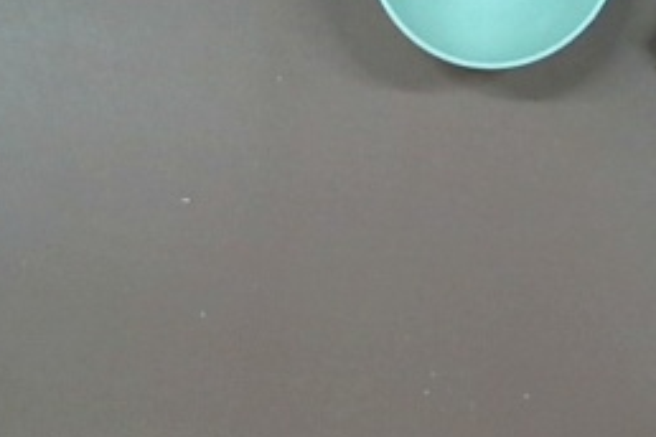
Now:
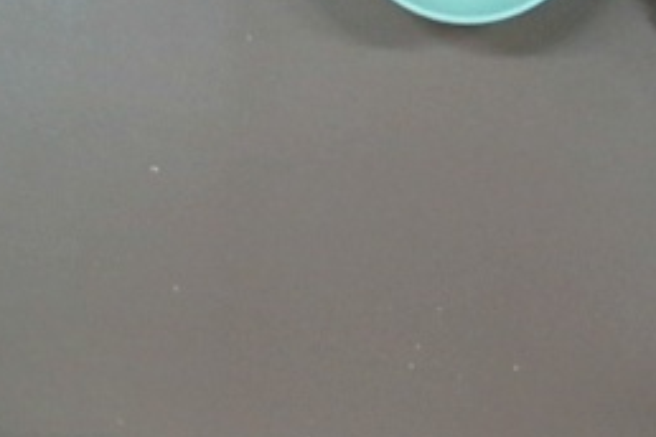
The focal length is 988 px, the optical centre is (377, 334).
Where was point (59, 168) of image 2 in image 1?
[95, 198]
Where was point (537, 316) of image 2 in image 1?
[548, 347]
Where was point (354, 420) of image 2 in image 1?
out of view
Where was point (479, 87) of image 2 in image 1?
[496, 129]
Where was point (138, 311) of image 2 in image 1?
[166, 335]
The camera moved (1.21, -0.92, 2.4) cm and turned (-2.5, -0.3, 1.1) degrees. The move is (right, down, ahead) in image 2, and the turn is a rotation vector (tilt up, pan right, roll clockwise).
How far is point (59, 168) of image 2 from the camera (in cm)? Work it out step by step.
Same point in image 1: (95, 198)
Lens distortion: small
Corrected for the turn = (95, 198) rotated by (2.5, 0.3, -1.1) degrees = (96, 159)
Parallax in x = 96 - 59 = 37 px
Pixels from centre = 96 - 377 = -281 px
Depth = (focal length * move right - pixels from centre * move ahead) / parallax = (988 * 1.21 - (-281) * 2.4) / 37 = (1195.48 - (-674.4)) / 37 = 1869.88 / 37 = 50.5 cm
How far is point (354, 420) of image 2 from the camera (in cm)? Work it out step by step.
Same point in image 1: out of view, so can't triangulate
Depth: about 52.6 cm
